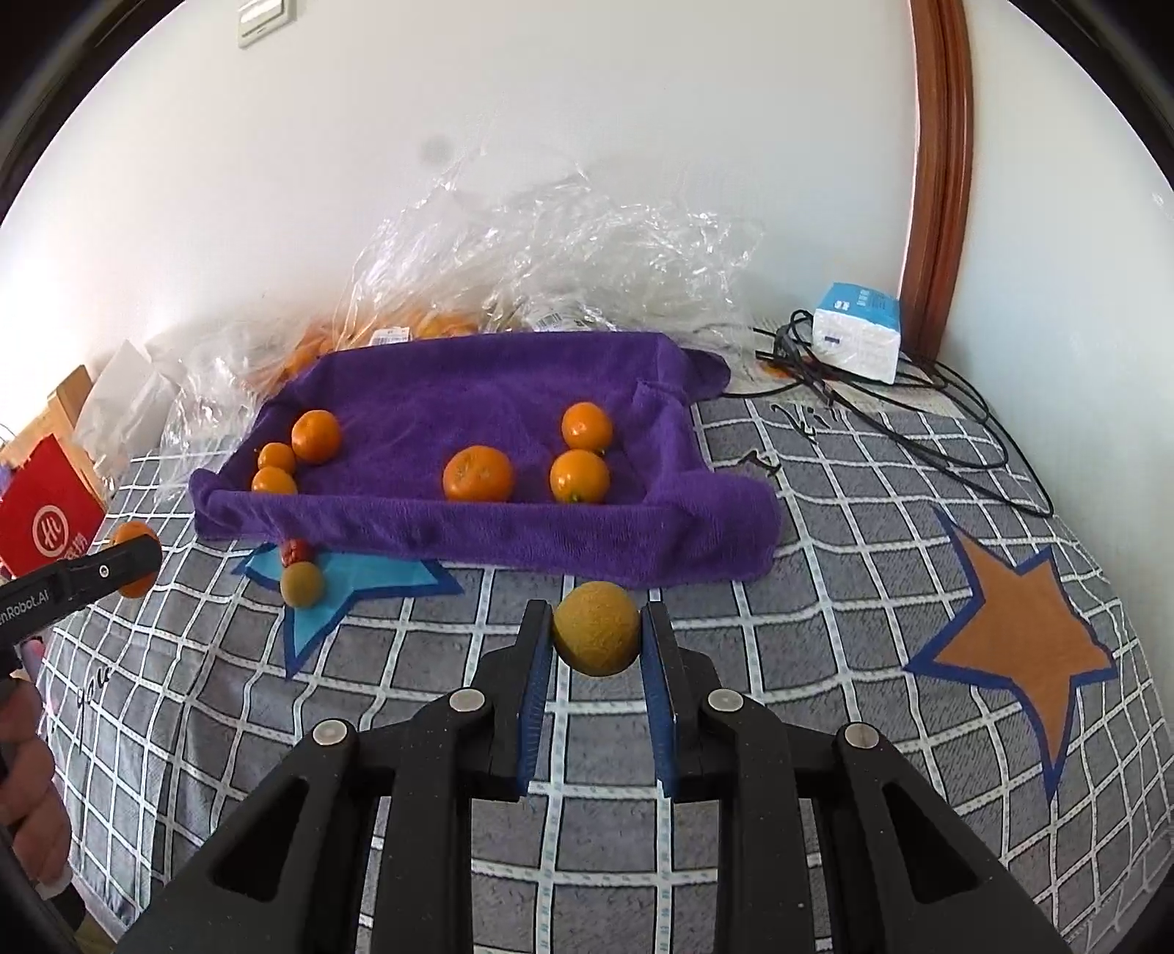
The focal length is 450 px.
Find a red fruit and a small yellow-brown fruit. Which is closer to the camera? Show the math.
Red fruit: pixel (296, 551), depth ~ 22.4 cm
Small yellow-brown fruit: pixel (596, 637), depth ~ 10.6 cm
Depths: 10.6 < 22.4
Answer: small yellow-brown fruit
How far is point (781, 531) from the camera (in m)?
0.23
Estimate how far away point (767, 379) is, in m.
0.36
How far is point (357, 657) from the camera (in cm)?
19.6
